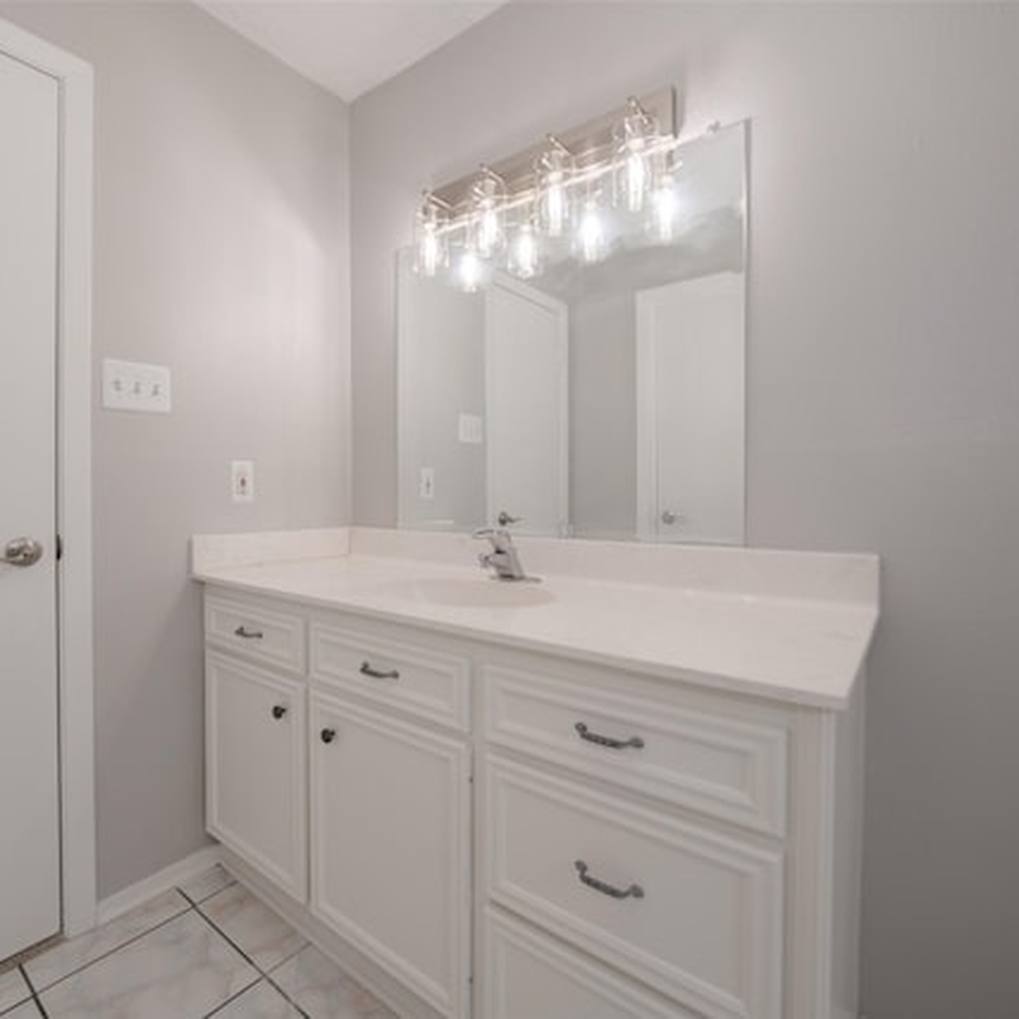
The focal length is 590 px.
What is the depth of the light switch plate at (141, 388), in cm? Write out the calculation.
Edges: (100, 385), (172, 385)
True size ≈ 18.2 cm
Size in the image = 172 - 100 = 72 px
Distance = focal length × true size / size in the image = 590 × 18.2 / 72 = 149.1 cm
